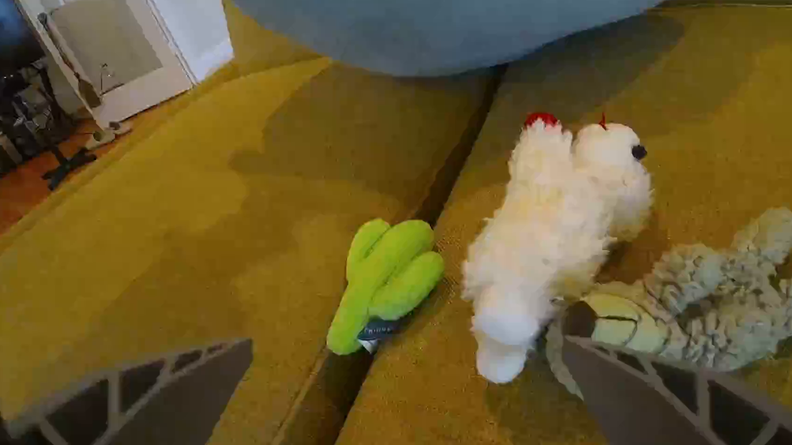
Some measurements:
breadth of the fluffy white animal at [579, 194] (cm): 5.7
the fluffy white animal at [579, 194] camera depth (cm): 22.7
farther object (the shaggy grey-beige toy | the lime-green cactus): lime-green cactus
